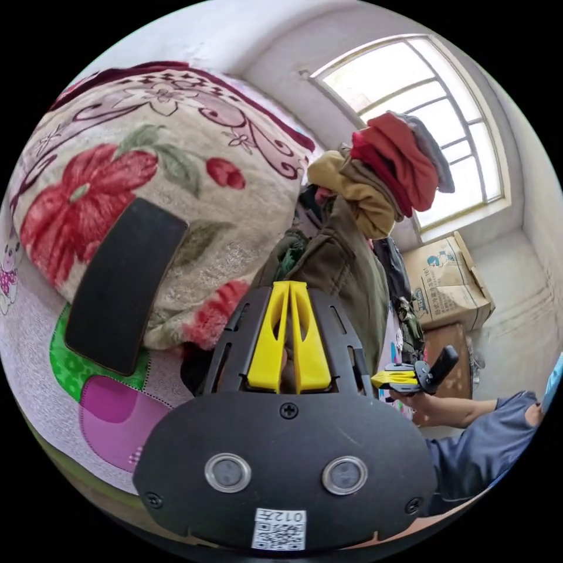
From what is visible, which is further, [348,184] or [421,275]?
[421,275]

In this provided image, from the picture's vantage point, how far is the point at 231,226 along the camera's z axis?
0.936 ft

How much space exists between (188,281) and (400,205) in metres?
0.59

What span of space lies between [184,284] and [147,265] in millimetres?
58

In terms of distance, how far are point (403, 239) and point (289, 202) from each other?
245.5 cm

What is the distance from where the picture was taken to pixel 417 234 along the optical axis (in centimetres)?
190.2

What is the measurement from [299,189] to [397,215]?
1.125 feet

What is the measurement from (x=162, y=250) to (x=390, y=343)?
3.475 ft

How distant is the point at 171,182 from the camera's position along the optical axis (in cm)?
22.0

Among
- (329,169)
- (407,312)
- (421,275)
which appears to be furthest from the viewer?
(421,275)

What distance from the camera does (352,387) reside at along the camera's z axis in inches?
2.30

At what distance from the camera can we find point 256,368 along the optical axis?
0.220 feet

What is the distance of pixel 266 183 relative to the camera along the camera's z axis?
400mm

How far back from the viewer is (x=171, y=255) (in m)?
0.20

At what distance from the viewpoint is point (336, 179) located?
43.2cm

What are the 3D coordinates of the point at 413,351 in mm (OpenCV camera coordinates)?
(1071, 535, 1047)

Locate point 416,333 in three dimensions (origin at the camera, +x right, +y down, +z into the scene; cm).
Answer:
(116.3, 40.9, 113.2)

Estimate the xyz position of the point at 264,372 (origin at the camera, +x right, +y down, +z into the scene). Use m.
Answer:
(-0.008, 0.037, 0.066)

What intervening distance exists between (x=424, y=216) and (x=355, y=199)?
265.3cm

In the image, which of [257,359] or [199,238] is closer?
[257,359]

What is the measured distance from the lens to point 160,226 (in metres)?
0.19

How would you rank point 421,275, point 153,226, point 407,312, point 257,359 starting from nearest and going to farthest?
1. point 257,359
2. point 153,226
3. point 407,312
4. point 421,275

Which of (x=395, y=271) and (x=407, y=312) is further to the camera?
(x=407, y=312)
